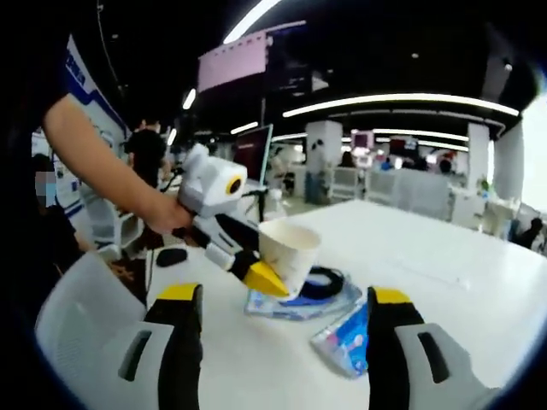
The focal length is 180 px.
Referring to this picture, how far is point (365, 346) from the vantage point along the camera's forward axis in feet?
0.613

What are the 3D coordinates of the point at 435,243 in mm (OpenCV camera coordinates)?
(570, 131, 483)

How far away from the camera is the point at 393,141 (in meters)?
2.772

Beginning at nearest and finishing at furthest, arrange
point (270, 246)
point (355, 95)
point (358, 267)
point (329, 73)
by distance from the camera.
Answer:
point (270, 246)
point (358, 267)
point (329, 73)
point (355, 95)

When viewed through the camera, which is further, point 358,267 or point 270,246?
point 358,267

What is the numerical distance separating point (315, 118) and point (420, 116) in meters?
3.375

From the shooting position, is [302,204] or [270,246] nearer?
[270,246]

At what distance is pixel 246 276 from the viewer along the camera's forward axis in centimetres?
17.5

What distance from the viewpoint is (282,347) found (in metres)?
0.215

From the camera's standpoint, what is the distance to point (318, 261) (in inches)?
17.92

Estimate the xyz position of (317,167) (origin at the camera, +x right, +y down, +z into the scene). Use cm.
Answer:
(74.6, -83.6, 367.2)

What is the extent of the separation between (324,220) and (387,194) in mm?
1859

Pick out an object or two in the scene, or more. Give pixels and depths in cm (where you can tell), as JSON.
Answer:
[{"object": "grey mesh chair", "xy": [77, 320]}, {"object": "packets", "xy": [347, 338], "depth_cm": 18.6}, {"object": "tape roll", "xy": [324, 282], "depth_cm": 35.8}]

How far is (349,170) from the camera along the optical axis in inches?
106.67

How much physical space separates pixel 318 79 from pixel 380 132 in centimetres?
319.3

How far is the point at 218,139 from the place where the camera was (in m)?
5.218

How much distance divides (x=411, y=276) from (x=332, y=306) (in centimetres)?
24.1

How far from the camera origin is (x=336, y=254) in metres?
0.486
